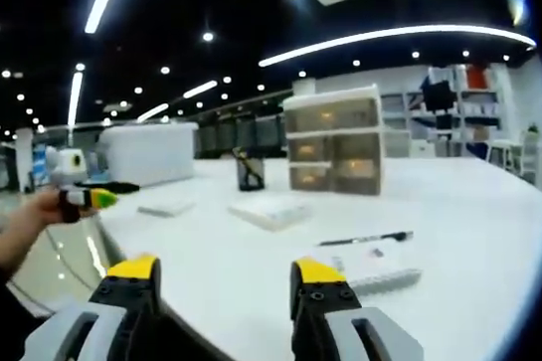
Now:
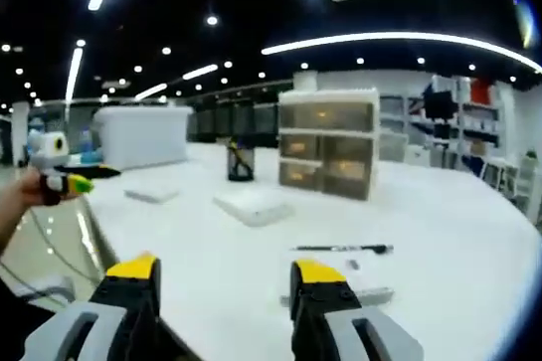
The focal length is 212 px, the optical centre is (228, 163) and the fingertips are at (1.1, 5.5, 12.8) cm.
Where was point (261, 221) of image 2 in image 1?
[277, 224]
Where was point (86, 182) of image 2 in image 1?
[110, 195]
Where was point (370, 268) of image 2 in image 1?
[392, 254]
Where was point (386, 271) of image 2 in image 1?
[408, 256]
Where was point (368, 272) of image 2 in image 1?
[391, 258]
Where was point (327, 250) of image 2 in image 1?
[348, 243]
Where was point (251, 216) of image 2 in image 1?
[267, 220]
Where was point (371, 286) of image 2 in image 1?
[395, 270]
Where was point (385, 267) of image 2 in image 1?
[407, 252]
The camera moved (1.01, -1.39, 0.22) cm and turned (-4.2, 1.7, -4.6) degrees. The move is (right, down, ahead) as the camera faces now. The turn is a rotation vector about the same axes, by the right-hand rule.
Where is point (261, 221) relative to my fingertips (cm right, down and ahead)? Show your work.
In image 1: (277, 224)
Lens distortion: small
With the camera's turn undone = (277, 224) rotated by (4.2, -1.7, 4.6) degrees = (265, 211)
Disparity in y = 211 - 221 = -10 px
Pixels from centre = 211 - 163 = 48 px
Depth = (focal length · move down - pixels from centre · move ahead) / disparity = (212 · (-1.39) - 48 · 0.22) / (-10) = (-294.68 - 10.56) / (-10) = -305.24 / (-10) = 30.5 cm
Right of the camera ≈ 4.9 cm
Down from the camera ≈ 8.7 cm
From the fingertips = (right, down, depth) - fingertips = (4.9, 8.7, 30.5) - (1.1, 5.5, 12.8) = (3.8, 3.2, 17.7) cm
Between the fingers? no
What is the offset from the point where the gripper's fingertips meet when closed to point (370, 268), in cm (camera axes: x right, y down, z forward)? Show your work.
In image 1: (392, 254)
Lens distortion: too large to triangulate
Depth ≈ 16.9 cm
Right of the camera ≈ 15.3 cm
Down from the camera ≈ 11.3 cm
From the fingertips = (right, down, depth) - fingertips = (15.3, 11.3, 16.9) - (1.1, 5.5, 12.8) = (14.2, 5.8, 4.1) cm
Between the fingers? no
